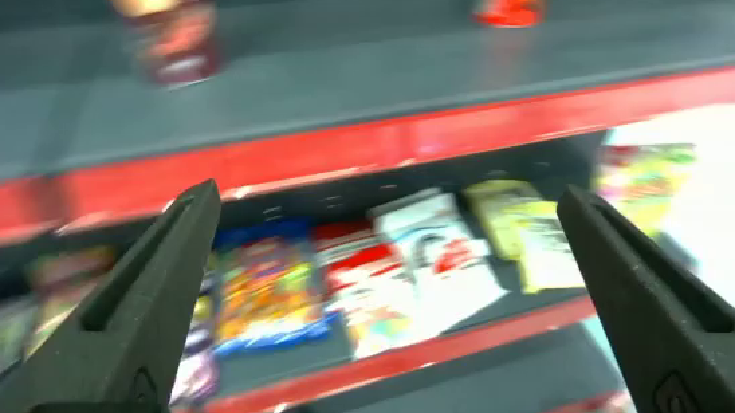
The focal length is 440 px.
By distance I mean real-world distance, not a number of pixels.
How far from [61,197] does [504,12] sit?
466 millimetres

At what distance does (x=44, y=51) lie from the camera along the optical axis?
46.6 centimetres

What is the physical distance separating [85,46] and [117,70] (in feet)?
0.253

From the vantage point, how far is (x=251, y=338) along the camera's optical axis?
2.079ft

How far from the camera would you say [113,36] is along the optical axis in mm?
484

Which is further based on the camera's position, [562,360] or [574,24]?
[562,360]

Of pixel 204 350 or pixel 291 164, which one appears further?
pixel 204 350

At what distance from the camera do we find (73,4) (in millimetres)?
525

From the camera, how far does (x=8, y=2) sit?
53.2 cm

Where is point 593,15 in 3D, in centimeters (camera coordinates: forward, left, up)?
(52.6, -26.6, 22.5)

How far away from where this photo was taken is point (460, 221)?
2.746 ft

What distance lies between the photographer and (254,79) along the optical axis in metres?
0.410

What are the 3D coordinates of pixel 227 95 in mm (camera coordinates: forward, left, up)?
(392, 125, 98)

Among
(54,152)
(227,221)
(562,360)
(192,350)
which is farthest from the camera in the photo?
(562,360)

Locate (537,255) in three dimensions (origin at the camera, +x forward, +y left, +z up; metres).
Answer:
(0.752, -0.290, -0.085)

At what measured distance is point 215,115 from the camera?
369 millimetres

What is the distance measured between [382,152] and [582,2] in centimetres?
37.7

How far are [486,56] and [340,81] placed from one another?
0.149m

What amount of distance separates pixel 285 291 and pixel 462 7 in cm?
47.2

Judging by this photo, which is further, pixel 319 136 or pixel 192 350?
pixel 192 350

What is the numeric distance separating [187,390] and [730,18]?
0.824 meters

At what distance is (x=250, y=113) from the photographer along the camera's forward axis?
0.369 metres

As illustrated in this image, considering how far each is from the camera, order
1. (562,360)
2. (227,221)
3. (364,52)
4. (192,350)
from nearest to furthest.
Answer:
(364,52)
(192,350)
(227,221)
(562,360)
